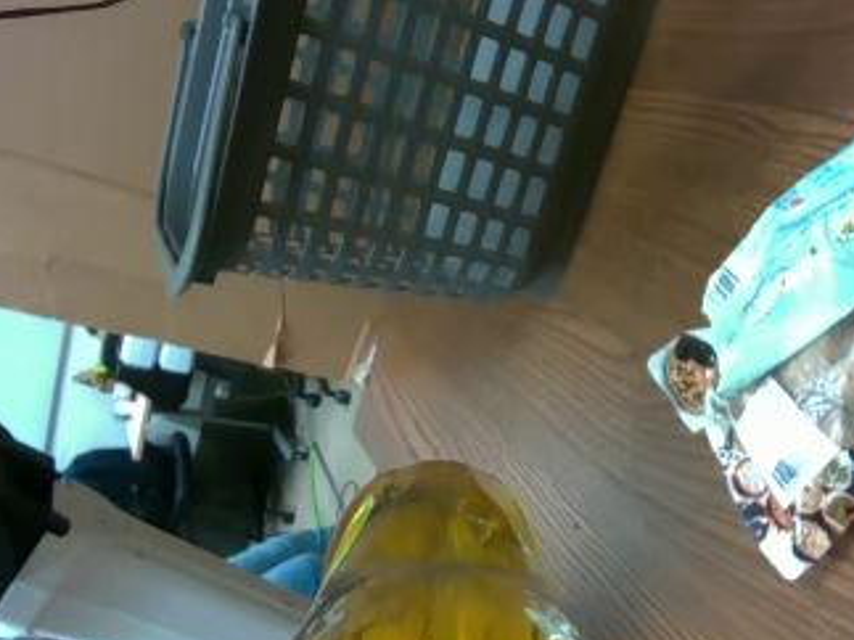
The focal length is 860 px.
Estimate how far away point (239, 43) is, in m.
0.47
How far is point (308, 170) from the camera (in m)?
0.53
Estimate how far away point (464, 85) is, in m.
0.55
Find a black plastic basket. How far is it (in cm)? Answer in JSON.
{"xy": [395, 112], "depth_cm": 54.0}
